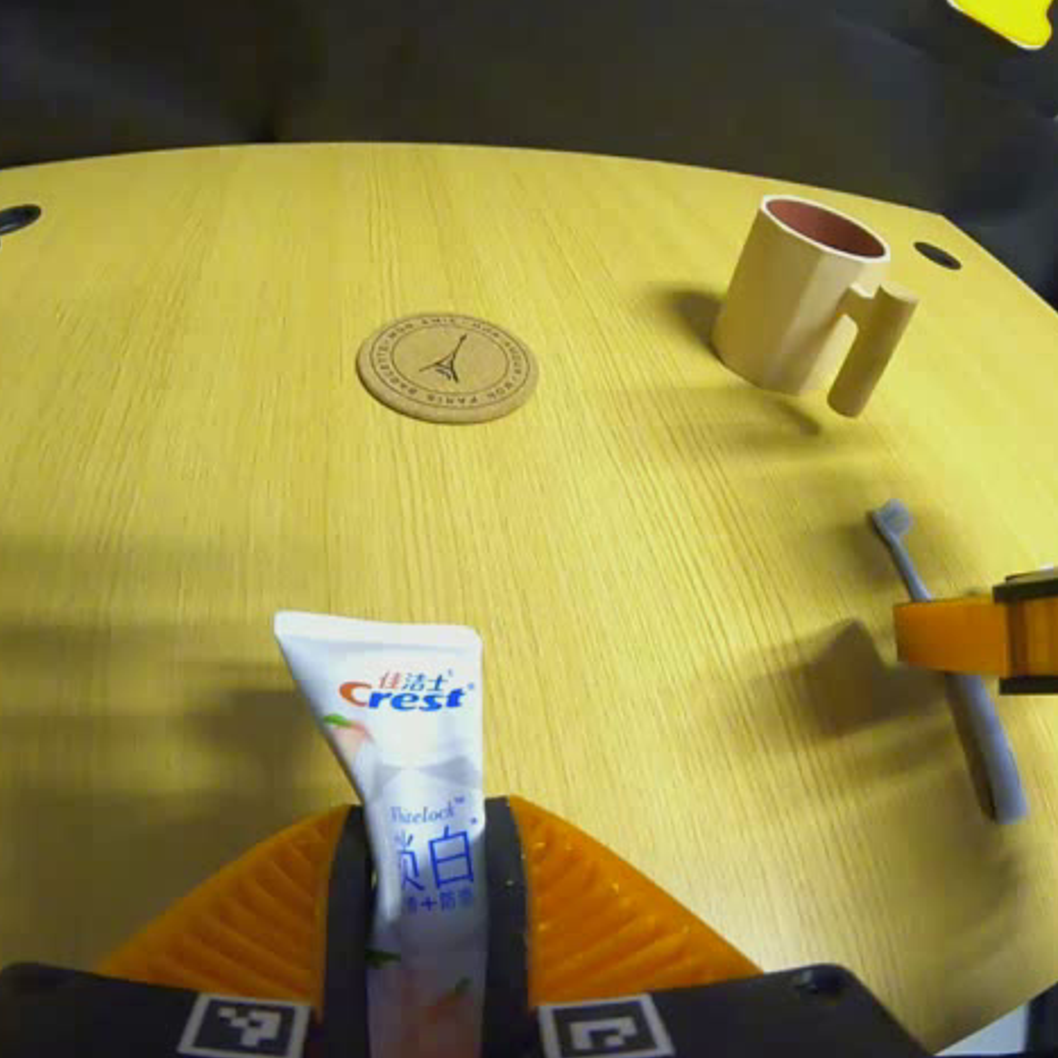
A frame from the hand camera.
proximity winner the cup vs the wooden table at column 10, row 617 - The wooden table
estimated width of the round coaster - 3.6 in
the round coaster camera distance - 14.5 in
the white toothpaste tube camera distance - 5.0 in
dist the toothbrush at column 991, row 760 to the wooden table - 16.1 in
